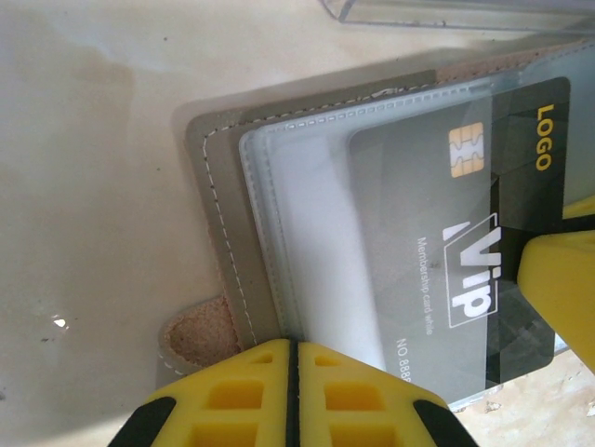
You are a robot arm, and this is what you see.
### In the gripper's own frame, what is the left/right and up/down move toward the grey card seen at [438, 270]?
1.5 inches to the right, 0.8 inches up

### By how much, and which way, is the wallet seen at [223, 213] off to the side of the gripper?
0.6 inches to the left

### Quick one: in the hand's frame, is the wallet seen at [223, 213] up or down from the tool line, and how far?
1.6 inches up

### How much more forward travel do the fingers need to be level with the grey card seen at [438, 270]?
About 0.4 inches

